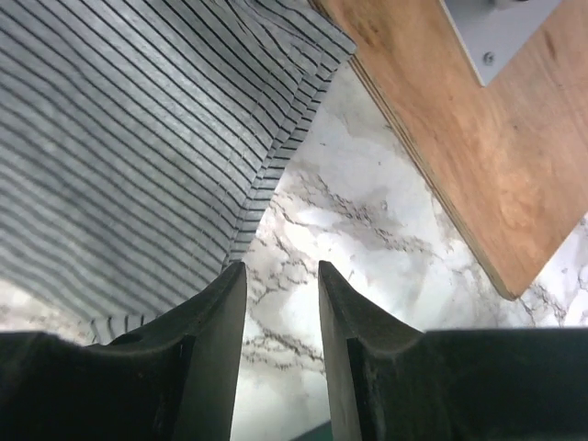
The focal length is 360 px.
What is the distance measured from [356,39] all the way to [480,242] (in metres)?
0.168

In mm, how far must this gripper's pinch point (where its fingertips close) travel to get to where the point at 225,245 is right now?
59

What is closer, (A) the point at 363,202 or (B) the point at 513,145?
(A) the point at 363,202

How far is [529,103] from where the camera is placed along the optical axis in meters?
0.249

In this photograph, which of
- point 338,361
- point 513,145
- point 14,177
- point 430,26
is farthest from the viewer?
point 513,145

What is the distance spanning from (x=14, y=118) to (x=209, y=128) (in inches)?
3.18

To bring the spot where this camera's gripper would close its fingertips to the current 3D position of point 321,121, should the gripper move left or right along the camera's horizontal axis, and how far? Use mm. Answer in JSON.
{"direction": "right", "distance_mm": 20}

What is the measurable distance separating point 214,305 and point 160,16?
0.137m

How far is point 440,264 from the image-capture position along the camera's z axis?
0.881 feet

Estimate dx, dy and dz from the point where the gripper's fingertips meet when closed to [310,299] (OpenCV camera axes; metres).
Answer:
(0.015, 0.029, 0.080)

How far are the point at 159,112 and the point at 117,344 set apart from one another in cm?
12.8

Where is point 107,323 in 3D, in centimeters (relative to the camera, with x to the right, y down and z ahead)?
(-9.6, 5.2, 18.2)

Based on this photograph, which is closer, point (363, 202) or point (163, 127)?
point (163, 127)

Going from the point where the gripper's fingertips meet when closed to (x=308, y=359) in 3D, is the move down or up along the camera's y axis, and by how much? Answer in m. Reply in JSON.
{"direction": "down", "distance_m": 0.072}

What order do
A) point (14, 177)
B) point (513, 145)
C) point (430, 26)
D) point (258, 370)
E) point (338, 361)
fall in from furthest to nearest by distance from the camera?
point (513, 145) → point (258, 370) → point (430, 26) → point (14, 177) → point (338, 361)

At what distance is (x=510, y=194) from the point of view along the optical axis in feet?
0.863

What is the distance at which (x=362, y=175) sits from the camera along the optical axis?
0.223 meters

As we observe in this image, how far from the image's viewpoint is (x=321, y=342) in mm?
240

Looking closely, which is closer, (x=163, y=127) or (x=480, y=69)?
(x=163, y=127)

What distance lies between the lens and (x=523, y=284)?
29.4cm

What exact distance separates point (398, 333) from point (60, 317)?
0.168 metres

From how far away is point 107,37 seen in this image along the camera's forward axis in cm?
15.4

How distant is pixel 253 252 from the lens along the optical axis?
0.205m

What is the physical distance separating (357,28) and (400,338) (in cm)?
16.9

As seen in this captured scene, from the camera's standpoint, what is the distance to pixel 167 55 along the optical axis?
6.50 inches

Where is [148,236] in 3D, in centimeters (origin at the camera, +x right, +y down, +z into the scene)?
(-7.4, 0.7, 18.0)

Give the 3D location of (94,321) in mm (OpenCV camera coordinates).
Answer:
(-101, 49, 179)
